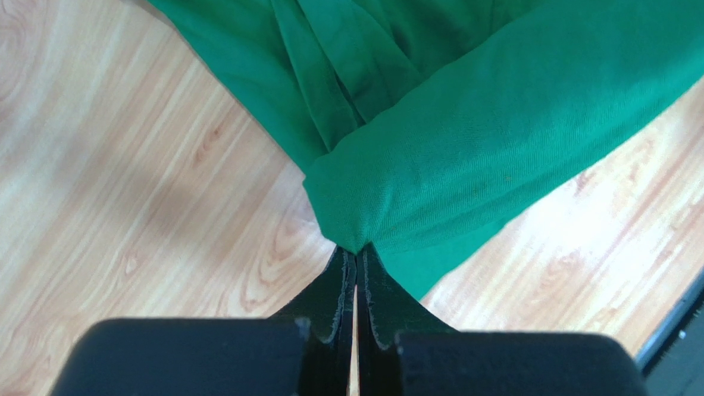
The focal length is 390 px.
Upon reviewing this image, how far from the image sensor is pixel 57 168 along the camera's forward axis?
192 millimetres

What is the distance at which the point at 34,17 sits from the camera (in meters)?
0.17

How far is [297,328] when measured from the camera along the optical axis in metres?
0.03

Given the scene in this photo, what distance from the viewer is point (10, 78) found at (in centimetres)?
17.7

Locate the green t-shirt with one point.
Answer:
(473,135)

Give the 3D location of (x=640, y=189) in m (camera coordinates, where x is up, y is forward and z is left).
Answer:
(0.007, 0.316, -0.241)

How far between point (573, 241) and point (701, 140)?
0.14m

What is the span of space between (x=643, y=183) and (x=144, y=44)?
0.37 meters

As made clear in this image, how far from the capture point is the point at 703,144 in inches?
12.70

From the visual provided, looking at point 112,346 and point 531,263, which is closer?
point 112,346

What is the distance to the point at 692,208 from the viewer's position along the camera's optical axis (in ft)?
1.12

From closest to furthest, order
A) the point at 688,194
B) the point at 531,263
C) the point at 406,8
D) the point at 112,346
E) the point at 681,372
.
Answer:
the point at 112,346 → the point at 406,8 → the point at 531,263 → the point at 688,194 → the point at 681,372

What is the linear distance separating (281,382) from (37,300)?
0.24m

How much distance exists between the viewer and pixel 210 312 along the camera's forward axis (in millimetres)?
237

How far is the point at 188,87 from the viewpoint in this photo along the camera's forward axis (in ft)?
0.65

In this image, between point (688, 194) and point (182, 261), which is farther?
point (688, 194)

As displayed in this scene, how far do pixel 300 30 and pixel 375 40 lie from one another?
0.04 meters

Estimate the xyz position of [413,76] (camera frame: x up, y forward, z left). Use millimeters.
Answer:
(66, 209, -33)
